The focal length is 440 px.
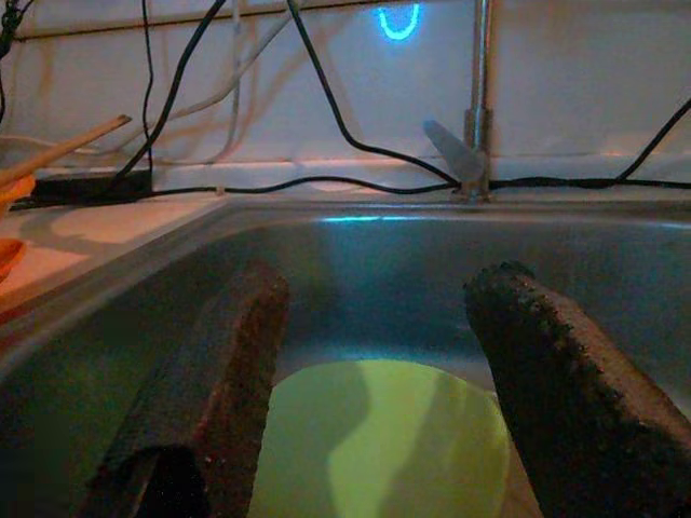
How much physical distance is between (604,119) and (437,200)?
18.3cm

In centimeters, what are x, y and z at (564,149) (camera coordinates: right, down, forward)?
(22.8, -11.0, 45.0)

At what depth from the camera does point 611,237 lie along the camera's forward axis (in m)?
0.37

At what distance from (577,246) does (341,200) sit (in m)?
0.23

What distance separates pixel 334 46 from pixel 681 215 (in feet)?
1.20

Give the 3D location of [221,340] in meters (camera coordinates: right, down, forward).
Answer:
(-0.020, 0.014, 0.068)

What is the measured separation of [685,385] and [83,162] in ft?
2.27

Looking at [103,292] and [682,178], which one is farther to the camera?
[682,178]

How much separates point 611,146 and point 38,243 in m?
0.56

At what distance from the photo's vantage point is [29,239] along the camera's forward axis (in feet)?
1.29

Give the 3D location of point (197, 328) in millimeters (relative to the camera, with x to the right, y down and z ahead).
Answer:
(-24, 12, 70)

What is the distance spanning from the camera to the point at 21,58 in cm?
53.9

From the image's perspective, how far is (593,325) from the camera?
0.07 m

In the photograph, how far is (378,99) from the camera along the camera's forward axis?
18.16 inches

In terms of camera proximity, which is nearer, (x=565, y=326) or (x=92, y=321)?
(x=565, y=326)

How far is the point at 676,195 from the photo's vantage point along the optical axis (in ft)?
1.34

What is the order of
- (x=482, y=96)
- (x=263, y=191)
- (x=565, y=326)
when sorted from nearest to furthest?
(x=565, y=326) < (x=482, y=96) < (x=263, y=191)

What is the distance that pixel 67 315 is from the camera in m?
0.24

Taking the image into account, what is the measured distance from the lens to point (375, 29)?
1.462 ft

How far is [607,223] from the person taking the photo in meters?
0.37

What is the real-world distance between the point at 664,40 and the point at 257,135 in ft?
1.38

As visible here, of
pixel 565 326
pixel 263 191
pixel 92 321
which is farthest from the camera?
pixel 263 191
